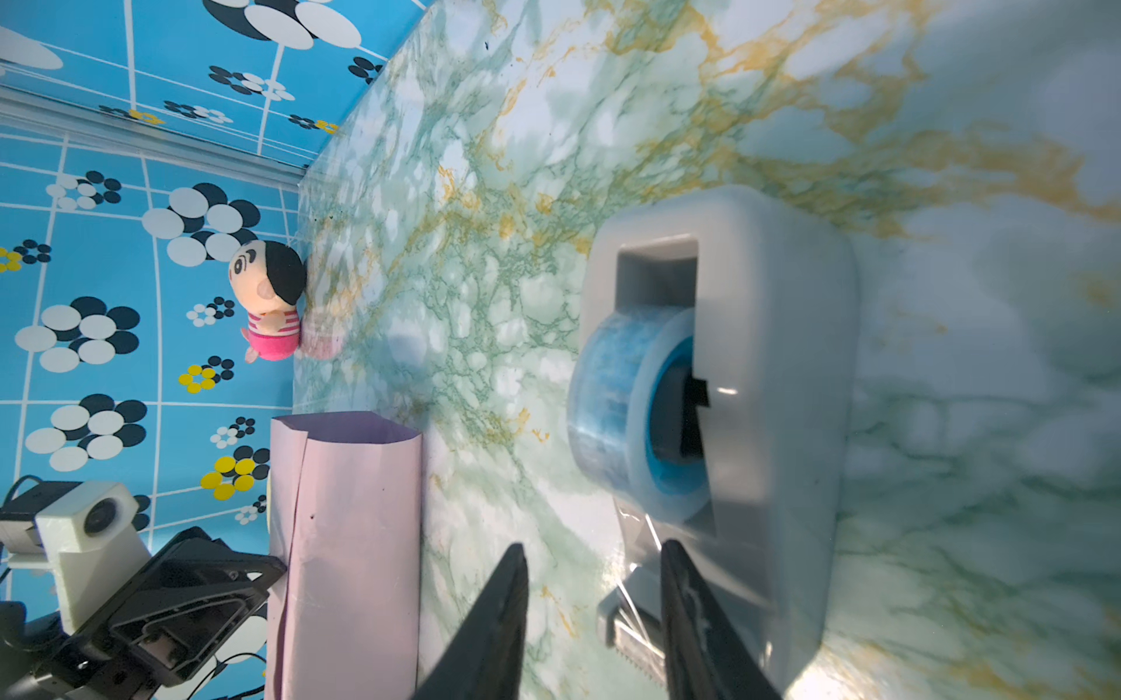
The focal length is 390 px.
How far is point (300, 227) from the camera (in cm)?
65.4
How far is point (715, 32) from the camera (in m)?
0.13
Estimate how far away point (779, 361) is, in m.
0.08
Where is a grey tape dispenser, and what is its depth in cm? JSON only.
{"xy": [782, 364], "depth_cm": 7.7}
